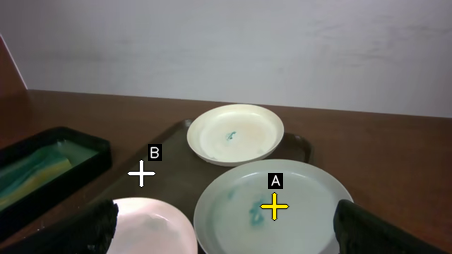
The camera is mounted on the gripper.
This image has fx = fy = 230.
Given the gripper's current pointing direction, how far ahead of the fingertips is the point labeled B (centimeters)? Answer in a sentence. Along where the gripper points, the separation between its tips and the point labeled B is 25.0 centimeters.
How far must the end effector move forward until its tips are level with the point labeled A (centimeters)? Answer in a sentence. The point labeled A lies ahead of the gripper tips, along the gripper axis, by 16.7 centimeters.
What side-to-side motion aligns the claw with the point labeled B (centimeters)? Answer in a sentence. For the fingers to line up with the point labeled B, the hand should shift 14.3 centimeters to the left.
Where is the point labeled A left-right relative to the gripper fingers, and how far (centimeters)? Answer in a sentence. Laterally, the point labeled A lies away from the gripper tips by 6.8 centimeters to the right.
